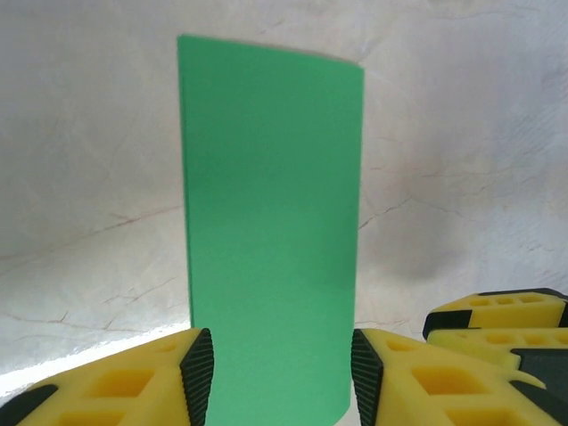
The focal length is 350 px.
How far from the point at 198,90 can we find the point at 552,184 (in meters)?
0.40

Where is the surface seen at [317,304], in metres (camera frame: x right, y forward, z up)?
(0.018, 0.186, -0.049)

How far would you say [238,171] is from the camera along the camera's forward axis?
146 mm

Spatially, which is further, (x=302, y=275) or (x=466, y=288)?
(x=466, y=288)

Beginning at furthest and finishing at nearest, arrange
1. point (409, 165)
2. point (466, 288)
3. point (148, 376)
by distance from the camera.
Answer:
point (466, 288)
point (409, 165)
point (148, 376)

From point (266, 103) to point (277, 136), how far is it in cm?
1.5

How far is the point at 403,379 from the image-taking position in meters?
0.06

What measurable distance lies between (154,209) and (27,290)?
4.6cm

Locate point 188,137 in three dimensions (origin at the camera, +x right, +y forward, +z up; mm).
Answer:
(-36, 132, 28)

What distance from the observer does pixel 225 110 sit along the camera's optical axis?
0.455 ft

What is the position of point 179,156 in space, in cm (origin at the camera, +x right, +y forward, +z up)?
(-3.9, 13.0, 2.1)

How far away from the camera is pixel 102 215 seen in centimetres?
11.7

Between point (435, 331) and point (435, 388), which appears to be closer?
point (435, 388)

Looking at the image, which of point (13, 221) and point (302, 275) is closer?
point (13, 221)

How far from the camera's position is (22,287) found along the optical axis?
107 millimetres

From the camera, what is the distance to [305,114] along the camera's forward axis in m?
0.16

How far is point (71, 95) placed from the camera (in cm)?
10.7

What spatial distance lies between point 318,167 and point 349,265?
6.0 centimetres

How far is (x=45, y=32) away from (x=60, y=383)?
3.83 inches

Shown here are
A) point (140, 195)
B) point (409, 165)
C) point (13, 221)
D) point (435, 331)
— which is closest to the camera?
point (13, 221)

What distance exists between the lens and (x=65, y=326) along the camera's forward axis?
0.12 m

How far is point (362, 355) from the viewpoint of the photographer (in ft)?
0.28
